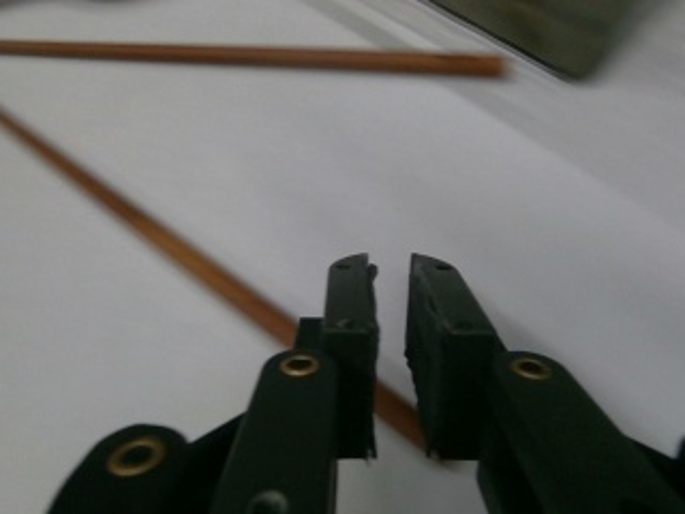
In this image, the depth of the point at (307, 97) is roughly 17 cm.
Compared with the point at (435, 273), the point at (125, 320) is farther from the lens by 5 cm.
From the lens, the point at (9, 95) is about 19 cm away.
